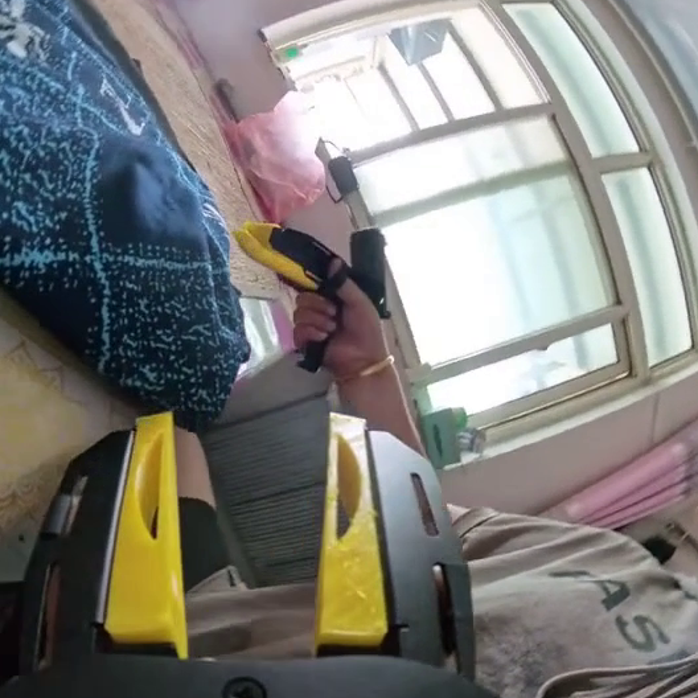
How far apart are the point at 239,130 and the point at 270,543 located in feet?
7.524

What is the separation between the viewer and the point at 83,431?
18.8 cm

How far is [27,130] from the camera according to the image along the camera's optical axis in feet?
0.452

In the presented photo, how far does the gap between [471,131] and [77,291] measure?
2453 millimetres

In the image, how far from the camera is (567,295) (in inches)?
87.27

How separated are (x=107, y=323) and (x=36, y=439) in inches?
3.23

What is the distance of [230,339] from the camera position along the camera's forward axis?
0.979 ft

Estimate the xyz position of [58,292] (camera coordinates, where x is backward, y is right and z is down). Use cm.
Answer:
(-16.0, -15.3, -3.7)

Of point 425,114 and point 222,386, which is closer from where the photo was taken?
point 222,386

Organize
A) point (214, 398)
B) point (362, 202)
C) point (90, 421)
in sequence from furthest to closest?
point (362, 202)
point (214, 398)
point (90, 421)

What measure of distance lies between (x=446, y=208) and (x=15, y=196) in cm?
228.9

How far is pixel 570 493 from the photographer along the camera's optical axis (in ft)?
7.242

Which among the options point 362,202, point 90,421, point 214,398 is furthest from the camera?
point 362,202

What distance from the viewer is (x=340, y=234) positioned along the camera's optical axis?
1961 millimetres

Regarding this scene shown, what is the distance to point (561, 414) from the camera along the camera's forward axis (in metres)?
2.248

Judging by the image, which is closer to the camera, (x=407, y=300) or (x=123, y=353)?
(x=123, y=353)

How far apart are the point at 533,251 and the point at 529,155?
60.1 cm

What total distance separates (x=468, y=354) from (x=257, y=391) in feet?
4.193

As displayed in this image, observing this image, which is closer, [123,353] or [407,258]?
[123,353]

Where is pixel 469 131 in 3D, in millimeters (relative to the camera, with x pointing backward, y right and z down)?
(-2057, 774, -1299)

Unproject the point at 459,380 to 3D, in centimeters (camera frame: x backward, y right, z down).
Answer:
(-230.3, 68.9, 17.3)

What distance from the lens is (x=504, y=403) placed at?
7.571 ft

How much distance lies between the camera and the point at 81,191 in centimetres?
18.6
